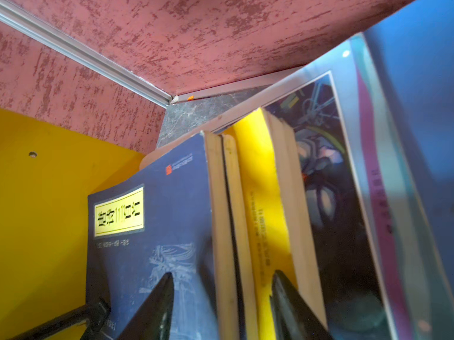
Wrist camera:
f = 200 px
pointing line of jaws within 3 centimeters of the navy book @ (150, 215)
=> no
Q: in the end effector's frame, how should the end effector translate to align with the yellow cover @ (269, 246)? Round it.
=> 3 centimeters right and 1 centimeter up in the gripper frame.
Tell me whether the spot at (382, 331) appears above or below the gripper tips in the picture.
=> The spot at (382, 331) appears below the gripper tips in the picture.
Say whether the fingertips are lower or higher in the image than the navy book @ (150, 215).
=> The fingertips are lower in the image.
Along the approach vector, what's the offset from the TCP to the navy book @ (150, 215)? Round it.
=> 5 centimeters in the pointing direction.
